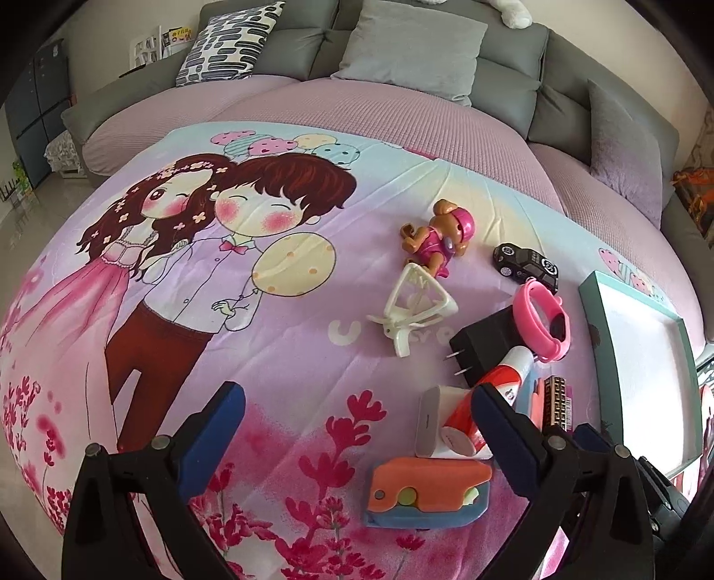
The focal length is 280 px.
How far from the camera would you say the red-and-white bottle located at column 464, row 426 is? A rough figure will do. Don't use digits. eleven centimetres
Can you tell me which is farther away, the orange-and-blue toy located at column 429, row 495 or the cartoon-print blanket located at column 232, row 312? the cartoon-print blanket
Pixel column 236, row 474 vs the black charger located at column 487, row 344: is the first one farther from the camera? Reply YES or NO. NO
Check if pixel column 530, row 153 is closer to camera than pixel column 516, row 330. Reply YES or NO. NO
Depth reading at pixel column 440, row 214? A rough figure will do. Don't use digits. twenty-one centimetres
